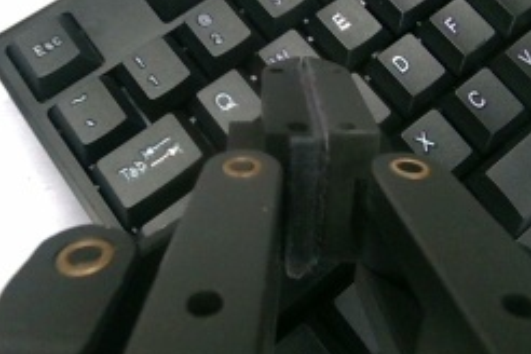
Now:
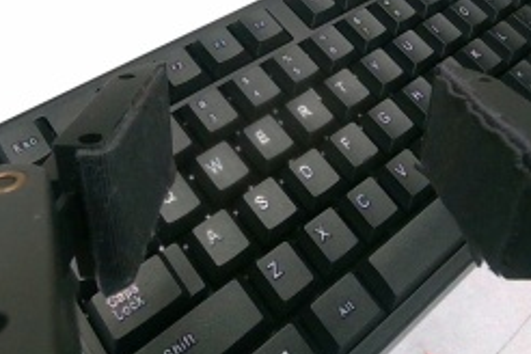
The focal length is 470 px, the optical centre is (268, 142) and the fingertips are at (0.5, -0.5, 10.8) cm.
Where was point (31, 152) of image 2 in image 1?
[55, 55]
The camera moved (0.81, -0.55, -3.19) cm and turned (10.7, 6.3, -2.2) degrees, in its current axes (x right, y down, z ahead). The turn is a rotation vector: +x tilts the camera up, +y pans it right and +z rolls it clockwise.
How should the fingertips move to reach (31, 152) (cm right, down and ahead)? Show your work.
Same point in image 1: (55, 55)
Lens distortion: small
Corrected for the turn = (55, 55) rotated by (-10.7, -6.3, 2.2) degrees = (-4, 132)
Parallax in x = -4 - 31 = -35 px
Pixels from centre = -4 - 268 = -272 px
Depth = (focal length · move right - pixels from centre · move ahead) / parallax = (470 · 0.81 - (-272) · (-3.19)) / (-35) = (380.7 - 867.68) / (-35) = -486.98 / (-35) = 13.9 cm
Right of the camera = (x - centre x) · depth / focal length = (31 - 268) · 13.9 / 470 = -7.0 cm
Down from the camera = (y - centre y) · depth / focal length = (152 - 142) · 13.9 / 470 = 0.3 cm
Offset = (right, down, depth) - fingertips = (-7.0, 0.3, 13.9) - (0.5, -0.5, 10.8) = (-7.5, 0.8, 3.1) cm
If I closed now, would that point be between the fingertips? no
